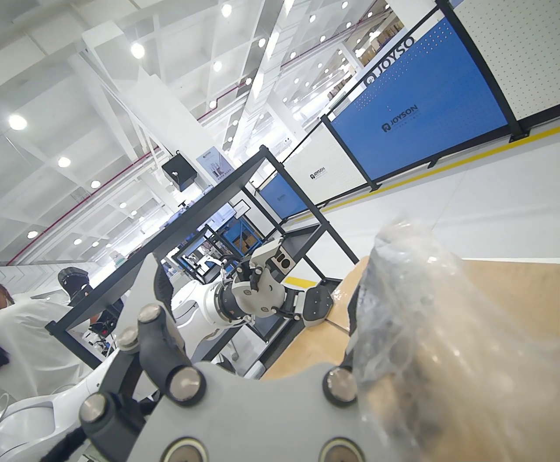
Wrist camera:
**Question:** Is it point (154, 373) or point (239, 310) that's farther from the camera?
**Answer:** point (239, 310)

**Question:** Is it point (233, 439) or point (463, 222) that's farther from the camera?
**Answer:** point (463, 222)

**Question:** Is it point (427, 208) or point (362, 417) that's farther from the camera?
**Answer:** point (427, 208)

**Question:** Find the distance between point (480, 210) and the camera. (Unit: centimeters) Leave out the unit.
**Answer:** 124.1

